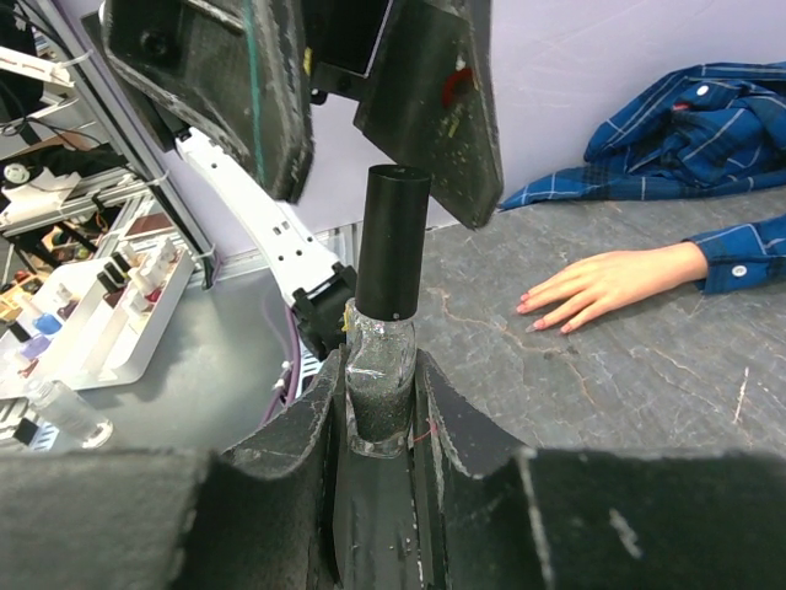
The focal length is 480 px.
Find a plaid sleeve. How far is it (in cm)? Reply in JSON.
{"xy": [746, 255], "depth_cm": 50.0}
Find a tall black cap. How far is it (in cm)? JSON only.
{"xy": [397, 191], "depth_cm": 10.4}
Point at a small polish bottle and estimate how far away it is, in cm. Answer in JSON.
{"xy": [33, 344], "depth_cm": 72.5}
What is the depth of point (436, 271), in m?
0.678
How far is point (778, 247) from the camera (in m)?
0.495
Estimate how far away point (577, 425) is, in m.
0.464
